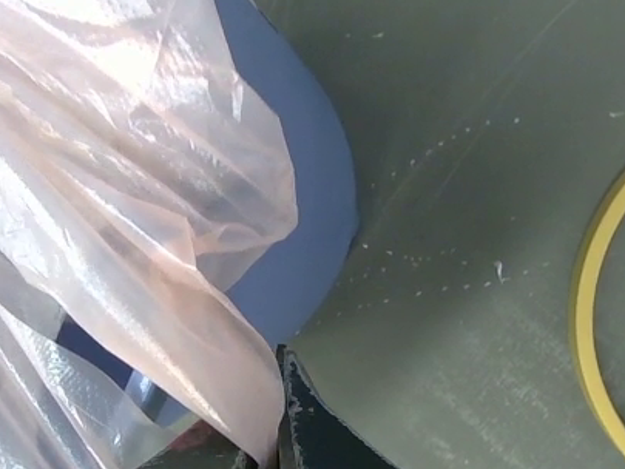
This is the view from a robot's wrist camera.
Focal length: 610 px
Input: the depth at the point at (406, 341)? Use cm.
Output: I'd say 37.6 centimetres.
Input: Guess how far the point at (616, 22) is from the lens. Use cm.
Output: 34.7 centimetres or so.
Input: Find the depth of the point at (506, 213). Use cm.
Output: Estimated at 36.1 centimetres.
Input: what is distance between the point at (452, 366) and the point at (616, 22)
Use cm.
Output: About 21.5 centimetres.
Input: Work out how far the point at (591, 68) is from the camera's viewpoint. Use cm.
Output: Somewhere near 35.0 centimetres.
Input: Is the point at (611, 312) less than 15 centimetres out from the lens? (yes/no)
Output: no
